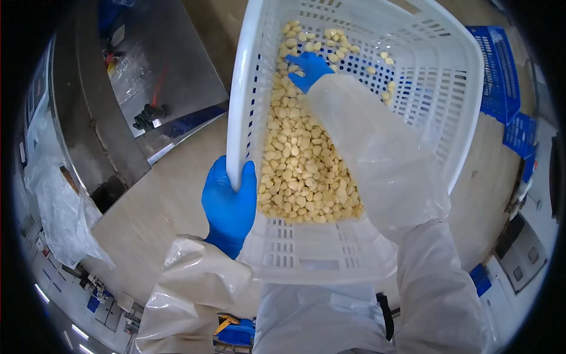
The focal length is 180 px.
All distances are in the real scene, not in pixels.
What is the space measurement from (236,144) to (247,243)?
291mm

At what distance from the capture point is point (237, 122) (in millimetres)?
193

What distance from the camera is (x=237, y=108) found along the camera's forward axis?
7.31 inches

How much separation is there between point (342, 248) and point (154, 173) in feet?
4.093

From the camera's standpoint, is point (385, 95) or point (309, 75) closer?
point (309, 75)

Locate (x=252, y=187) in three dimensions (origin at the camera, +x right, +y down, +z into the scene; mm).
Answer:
(-48, 12, 242)

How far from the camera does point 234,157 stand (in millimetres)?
212

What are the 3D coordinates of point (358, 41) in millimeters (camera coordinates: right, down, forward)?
(199, -388, 372)

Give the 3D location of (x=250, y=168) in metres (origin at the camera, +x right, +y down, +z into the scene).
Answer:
(-0.053, -0.014, 0.248)

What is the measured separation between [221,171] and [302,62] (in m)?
0.294

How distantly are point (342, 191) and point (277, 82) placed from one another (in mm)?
347

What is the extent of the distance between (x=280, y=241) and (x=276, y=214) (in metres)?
0.083

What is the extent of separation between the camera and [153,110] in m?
0.599

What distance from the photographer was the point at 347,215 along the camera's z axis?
0.550 meters

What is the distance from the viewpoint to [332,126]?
1.030 feet

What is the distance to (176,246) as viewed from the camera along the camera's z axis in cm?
20.5

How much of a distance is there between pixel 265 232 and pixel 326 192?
19.4 cm

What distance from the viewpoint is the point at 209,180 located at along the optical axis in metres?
0.226

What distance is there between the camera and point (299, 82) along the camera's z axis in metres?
0.343
